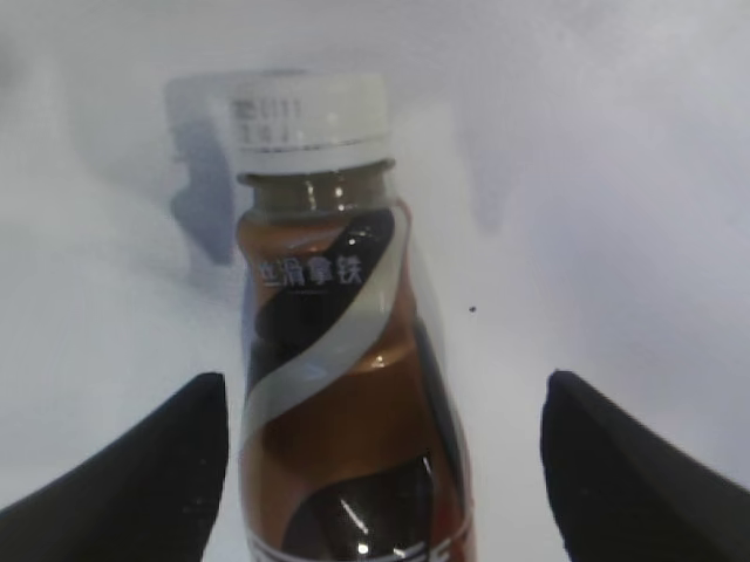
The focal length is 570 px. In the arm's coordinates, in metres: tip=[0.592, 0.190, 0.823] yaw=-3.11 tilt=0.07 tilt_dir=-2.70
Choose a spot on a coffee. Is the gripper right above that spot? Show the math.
Coffee: at (341, 388)
Going straight down, the gripper lands at: (386, 413)
Error right in the picture ≈ -0.010 m
Error up in the picture ≈ 0.007 m
Picture right, in the arm's axes = (cos(yaw), sin(yaw)) = (cos(-3.11), sin(-3.11)) = (-1.000, -0.032)
Picture up, in the arm's axes = (-sin(yaw), cos(yaw)) = (0.032, -1.000)
Move = error right × picture right + error up × picture up = -0.010 × (-1.000, -0.032) + 0.007 × (0.032, -1.000) = (0.010, -0.007) m
Goal = tip + move = (0.592, 0.190) + (0.010, -0.007) = (0.602, 0.183) m
Length of the move = √(0.010² + (-0.007)²) = 0.012 m
Lined up (within 0.02 m)? 0.012 < 0.02, so yes
